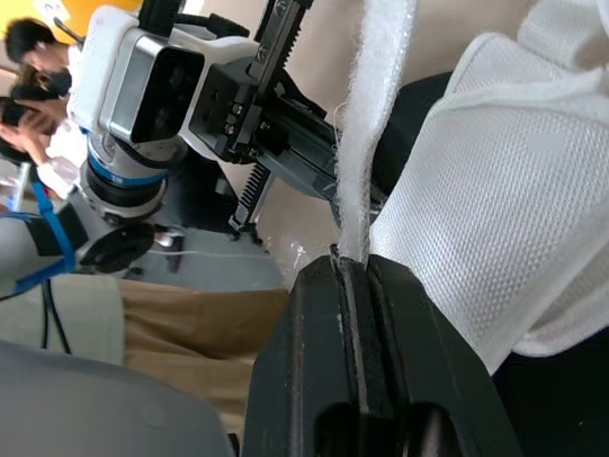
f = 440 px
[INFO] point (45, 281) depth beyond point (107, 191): 5 cm
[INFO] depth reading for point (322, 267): 8 cm
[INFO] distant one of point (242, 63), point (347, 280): point (242, 63)
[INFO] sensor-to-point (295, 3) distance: 20 cm
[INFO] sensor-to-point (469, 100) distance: 14 cm
